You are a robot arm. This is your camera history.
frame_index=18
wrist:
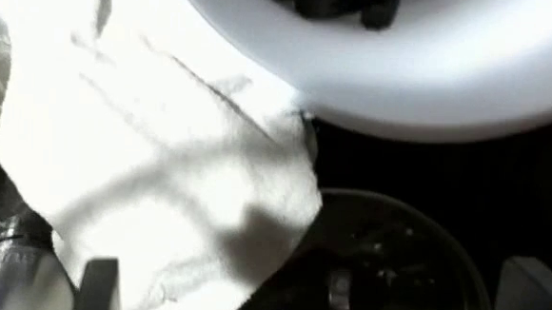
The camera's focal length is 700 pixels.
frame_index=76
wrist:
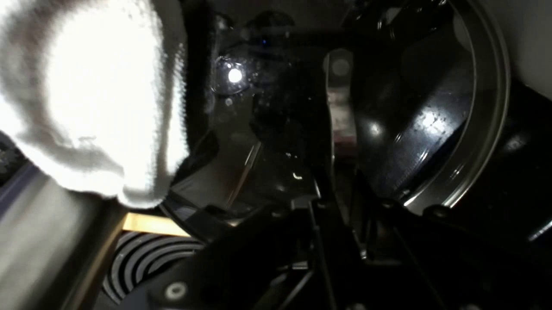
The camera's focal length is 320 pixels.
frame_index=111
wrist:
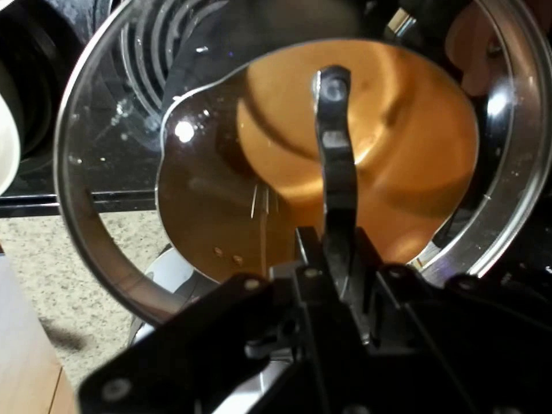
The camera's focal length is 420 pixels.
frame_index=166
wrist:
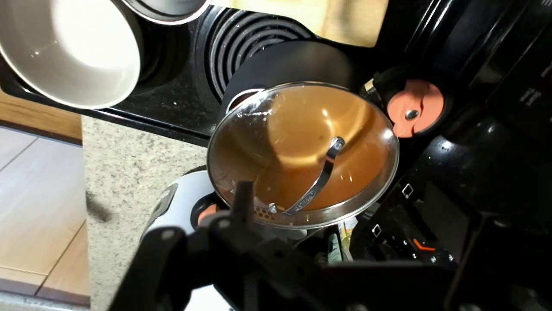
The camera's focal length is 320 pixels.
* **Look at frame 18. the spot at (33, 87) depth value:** 0.333m.
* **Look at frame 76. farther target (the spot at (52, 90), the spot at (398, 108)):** The spot at (398, 108).
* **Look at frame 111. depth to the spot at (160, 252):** 0.551m.
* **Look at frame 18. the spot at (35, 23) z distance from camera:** 0.324m.
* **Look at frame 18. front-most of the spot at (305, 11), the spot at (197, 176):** The spot at (197, 176).
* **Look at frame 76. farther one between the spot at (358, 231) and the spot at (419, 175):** The spot at (419, 175).
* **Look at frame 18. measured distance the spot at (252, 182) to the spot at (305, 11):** 0.103m.
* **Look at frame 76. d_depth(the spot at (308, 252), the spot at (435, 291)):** 0.048m.
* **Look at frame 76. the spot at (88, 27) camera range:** 0.139m.
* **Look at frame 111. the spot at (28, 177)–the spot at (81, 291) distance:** 0.232m.
